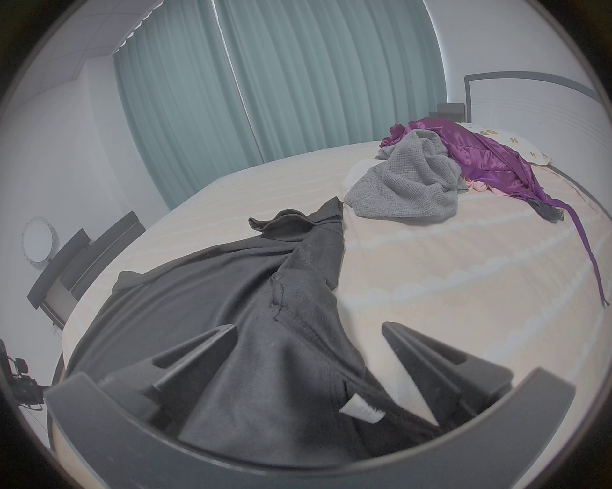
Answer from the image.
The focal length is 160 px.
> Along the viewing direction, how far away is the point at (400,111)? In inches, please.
Around 39.3 inches.
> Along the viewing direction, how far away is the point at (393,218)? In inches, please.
Around 8.6 inches.
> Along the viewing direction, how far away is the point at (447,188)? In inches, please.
Around 7.3 inches.
